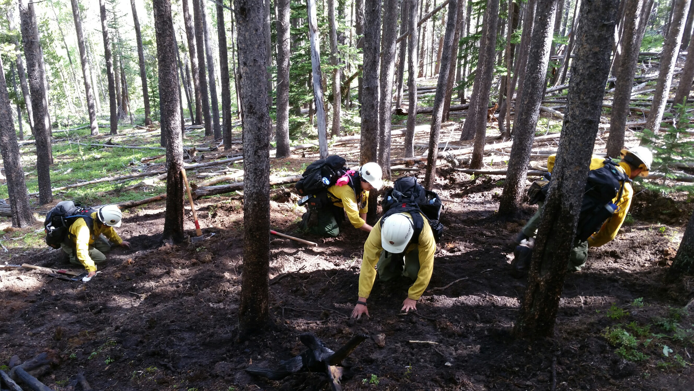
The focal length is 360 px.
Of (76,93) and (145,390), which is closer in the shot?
(145,390)

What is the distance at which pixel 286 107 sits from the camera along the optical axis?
13125mm

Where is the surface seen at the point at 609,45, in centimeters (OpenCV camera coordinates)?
(186, -106, 256)

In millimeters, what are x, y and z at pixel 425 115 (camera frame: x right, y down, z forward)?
(4476, -4581, 20656)

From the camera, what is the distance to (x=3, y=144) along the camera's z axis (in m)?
8.18

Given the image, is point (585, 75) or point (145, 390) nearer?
point (585, 75)

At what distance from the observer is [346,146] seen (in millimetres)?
14633

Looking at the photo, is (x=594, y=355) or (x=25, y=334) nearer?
(x=594, y=355)

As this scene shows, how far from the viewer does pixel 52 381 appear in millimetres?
3660

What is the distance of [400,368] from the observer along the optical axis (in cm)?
338

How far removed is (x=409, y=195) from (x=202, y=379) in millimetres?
3011

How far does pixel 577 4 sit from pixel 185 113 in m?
42.3

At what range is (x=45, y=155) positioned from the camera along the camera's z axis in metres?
9.92

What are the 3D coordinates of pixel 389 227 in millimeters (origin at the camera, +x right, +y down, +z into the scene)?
(465, 343, 3945)

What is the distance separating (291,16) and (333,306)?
12.8m

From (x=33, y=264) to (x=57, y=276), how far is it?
1.19 m

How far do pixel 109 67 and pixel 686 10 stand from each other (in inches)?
1029

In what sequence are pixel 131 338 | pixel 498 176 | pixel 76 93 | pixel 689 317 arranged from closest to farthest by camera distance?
pixel 689 317, pixel 131 338, pixel 498 176, pixel 76 93

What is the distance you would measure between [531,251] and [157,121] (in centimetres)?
3708

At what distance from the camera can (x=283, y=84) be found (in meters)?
12.8

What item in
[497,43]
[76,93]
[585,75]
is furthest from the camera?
[76,93]

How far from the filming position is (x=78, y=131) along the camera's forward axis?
29.6 meters

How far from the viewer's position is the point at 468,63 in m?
14.7
